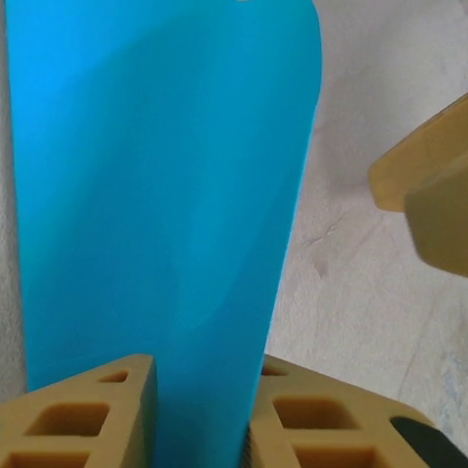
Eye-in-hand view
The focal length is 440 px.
What left-right and up-down translation of the end effector aligns it with the blue paper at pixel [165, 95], leaving depth alone?
[A] left by 0.6 cm, then down by 4.8 cm
[B] left by 0.6 cm, then up by 4.8 cm
-> B
How far forward is the blue paper, measured from the fingertips along where the gripper points?
[A] 8.7 cm
[B] 4.9 cm
[C] 15.4 cm
[D] 27.4 cm
-> B
